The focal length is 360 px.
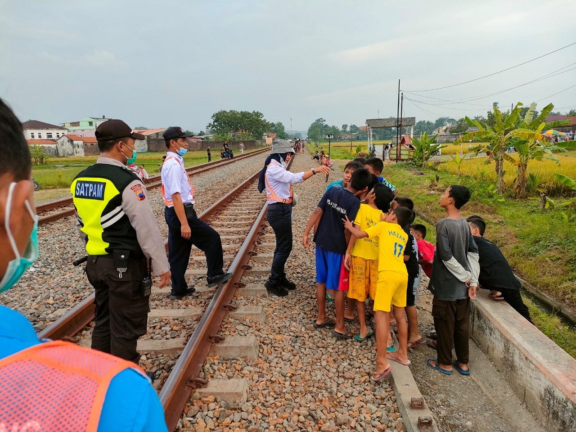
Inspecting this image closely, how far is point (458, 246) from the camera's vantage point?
3.59m

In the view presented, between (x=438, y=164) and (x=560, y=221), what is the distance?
1333cm

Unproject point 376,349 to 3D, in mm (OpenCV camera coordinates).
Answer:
(867, 1302, 3562)

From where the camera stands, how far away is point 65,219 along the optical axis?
8.59 meters

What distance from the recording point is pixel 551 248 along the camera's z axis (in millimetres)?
6707

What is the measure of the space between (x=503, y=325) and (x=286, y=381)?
2177 mm

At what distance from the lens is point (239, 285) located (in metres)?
4.75

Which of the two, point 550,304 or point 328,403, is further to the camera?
point 550,304

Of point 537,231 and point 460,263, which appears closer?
point 460,263

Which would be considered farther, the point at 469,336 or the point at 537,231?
the point at 537,231

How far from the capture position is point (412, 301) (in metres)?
3.95

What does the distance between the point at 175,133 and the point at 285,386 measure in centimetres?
300

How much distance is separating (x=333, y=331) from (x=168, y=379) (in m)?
1.79

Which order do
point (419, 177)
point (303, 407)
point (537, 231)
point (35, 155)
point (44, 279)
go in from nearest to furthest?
point (303, 407) < point (44, 279) < point (537, 231) < point (419, 177) < point (35, 155)

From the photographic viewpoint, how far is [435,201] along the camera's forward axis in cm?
1086

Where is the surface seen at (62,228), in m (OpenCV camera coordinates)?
(-4.85, 0.27, 7.86)

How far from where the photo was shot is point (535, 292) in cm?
592

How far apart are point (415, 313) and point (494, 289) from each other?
966 mm

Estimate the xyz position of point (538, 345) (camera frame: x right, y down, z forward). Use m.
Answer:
(2.20, 1.14, 3.20)

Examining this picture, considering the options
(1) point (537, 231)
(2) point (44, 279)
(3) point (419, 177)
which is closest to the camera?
(2) point (44, 279)

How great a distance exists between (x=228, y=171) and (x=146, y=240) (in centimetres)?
1615

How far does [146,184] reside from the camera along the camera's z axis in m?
13.2

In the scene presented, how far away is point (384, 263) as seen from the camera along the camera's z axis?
3479 millimetres
